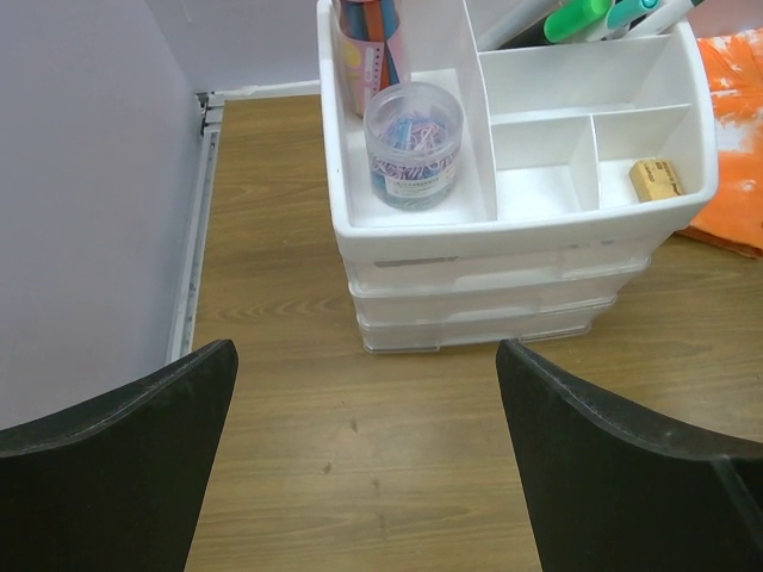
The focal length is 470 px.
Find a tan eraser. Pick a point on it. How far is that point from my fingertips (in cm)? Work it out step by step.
Where the fingertips would meet: at (364, 350), depth ≈ 14.9 cm
Tan eraser: at (656, 179), depth ≈ 29.6 cm
Ahead = object depth − fingertip depth = 29.6 − 14.9 = 14.7 cm
Right of the fingertips ≈ 18.0 cm
Down from the fingertips ≈ -9.1 cm
Straight-line distance = √(ahead² + right² + down²) = √(14.7² + 18.0² + (-9.1)²) = 25.0 cm
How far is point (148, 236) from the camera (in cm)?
51.7
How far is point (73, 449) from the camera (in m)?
0.072
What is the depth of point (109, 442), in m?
0.082
